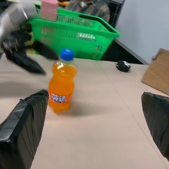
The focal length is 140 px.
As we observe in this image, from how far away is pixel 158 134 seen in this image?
8.0cm

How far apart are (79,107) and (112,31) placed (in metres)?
0.46

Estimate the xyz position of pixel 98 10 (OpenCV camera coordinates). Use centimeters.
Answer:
(11.0, -58.8, 108.9)

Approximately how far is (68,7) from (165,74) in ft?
3.60

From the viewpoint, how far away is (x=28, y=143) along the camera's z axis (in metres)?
0.07

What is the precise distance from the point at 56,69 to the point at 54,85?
3.8 cm

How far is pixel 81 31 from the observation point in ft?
1.99

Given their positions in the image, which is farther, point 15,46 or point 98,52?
point 98,52

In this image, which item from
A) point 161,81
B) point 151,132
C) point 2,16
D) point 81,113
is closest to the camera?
point 151,132

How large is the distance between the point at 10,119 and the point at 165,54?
63.7 cm

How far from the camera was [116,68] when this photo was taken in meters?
0.63

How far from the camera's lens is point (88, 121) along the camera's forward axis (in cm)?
33.9

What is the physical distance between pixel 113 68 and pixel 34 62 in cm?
41.7

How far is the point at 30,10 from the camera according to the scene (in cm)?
25.0

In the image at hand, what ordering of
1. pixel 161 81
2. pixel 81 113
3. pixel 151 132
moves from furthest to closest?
pixel 161 81 → pixel 81 113 → pixel 151 132

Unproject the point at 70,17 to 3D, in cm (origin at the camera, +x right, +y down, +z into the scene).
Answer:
(-7.9, -39.1, 80.5)

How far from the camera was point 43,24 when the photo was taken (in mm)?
565

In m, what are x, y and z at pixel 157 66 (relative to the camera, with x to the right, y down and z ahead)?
(0.278, -0.067, 0.528)

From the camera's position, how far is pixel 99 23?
0.80 metres

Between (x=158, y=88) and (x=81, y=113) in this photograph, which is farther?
(x=158, y=88)

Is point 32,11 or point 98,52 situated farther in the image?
point 98,52

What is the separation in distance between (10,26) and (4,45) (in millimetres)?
38

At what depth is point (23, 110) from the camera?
67 mm
